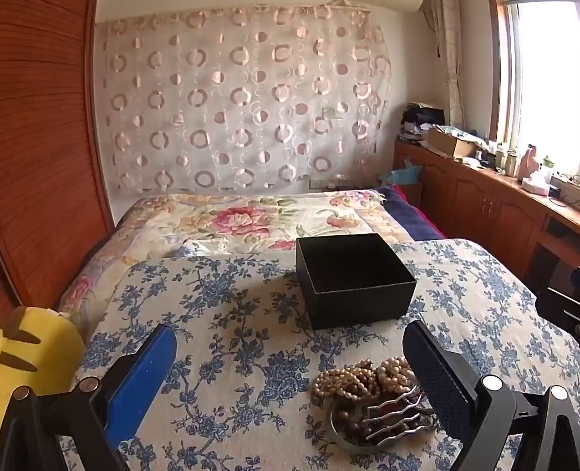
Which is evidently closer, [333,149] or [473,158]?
[473,158]

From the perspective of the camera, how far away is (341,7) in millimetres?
1638

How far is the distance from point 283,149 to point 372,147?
29.05 inches

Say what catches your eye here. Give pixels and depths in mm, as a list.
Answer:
- blue-flowered bedspread (245, 460): 176 mm
- black box (354, 280): 404 mm

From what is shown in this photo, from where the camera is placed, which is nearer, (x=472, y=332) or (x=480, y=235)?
(x=472, y=332)

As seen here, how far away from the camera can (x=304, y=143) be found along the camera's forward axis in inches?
83.96

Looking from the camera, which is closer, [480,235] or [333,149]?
[480,235]

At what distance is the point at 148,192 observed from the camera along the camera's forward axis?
2063 millimetres

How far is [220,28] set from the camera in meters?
1.61

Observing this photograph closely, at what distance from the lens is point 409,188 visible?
1.89 metres

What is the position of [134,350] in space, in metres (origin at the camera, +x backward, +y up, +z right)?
(-0.275, -0.134, -0.185)

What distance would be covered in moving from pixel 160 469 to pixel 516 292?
54.8 cm

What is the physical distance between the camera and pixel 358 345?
0.30 m

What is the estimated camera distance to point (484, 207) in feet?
4.41

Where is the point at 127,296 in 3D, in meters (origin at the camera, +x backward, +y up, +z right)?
(-0.361, -0.089, -0.243)

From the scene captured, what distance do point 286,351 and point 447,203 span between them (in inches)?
70.10

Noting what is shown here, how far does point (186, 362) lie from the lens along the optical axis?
0.27 m

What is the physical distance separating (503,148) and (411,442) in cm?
199.9
